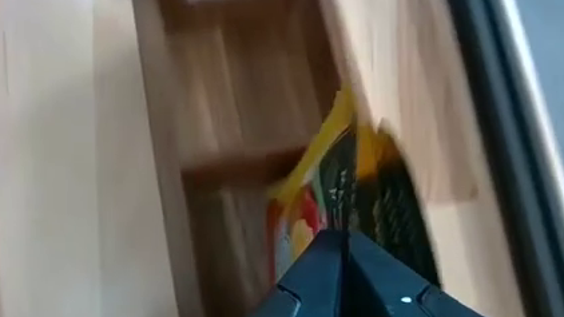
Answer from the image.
distance from the orange-and-yellow flat square tea sachet at x=333, y=195 to pixel x=553, y=44 ... 138.5 cm.
the orange-and-yellow flat square tea sachet at x=333, y=195 depth (from camera) ... 11.9 cm.
straight-line distance pixel x=67, y=224 to pixel x=321, y=100 ... 12.3 cm.
camera depth of pixel x=263, y=292 ... 18.2 cm.
pixel x=321, y=100 depth estimate ... 20.1 cm.
pixel x=263, y=292 distance from pixel x=475, y=86 ... 14.7 cm.
pixel x=67, y=224 distance to camera ... 18.8 cm.
front-most of pixel x=553, y=44, pixel x=475, y=86 ... Pixel x=475, y=86.
